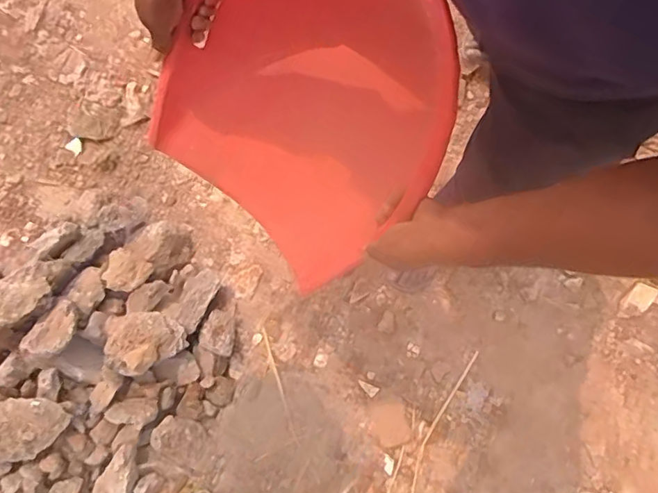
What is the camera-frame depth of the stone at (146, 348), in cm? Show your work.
Opposite edges: (105, 344), (188, 344)
Physical size across the view ≈ 9.1 cm
Size in pixels = 188 - 105 = 83 px
Focal length ≈ 530 px
Depth = focal length · physical size / size in pixels = 530 · 9.1 / 83 = 58.1 cm
